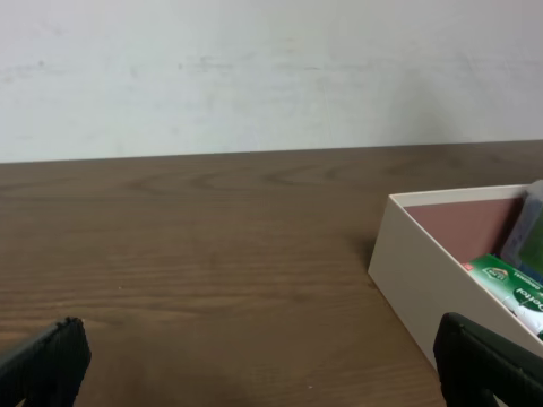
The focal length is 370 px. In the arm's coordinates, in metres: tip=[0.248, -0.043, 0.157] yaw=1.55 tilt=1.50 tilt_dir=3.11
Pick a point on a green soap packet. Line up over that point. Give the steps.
Green soap packet: at (542, 310)
Spot straight below the gripper: below the picture
Error right in the picture: about 0.238 m
Error up in the picture: about 0.140 m
Picture right, in the arm's axes = (cos(yaw), sin(yaw)) = (cos(1.55), sin(1.55)) = (0.021, 1.000)
Picture up, in the arm's axes = (-sin(yaw), cos(yaw)) = (-1.000, 0.021)
Move = error right * picture right + error up * picture up = 0.238 * (0.021, 1.000) + 0.140 * (-1.000, 0.021) = (-0.135, 0.241) m
Goal = tip + move = (0.248, -0.043) + (-0.135, 0.241) = (0.113, 0.198) m
Length of the move = sqrt((-0.135)^2 + 0.241^2) = 0.276 m
Lined up to begin with (within 0.02 m)? 0.276 >= 0.02, so no
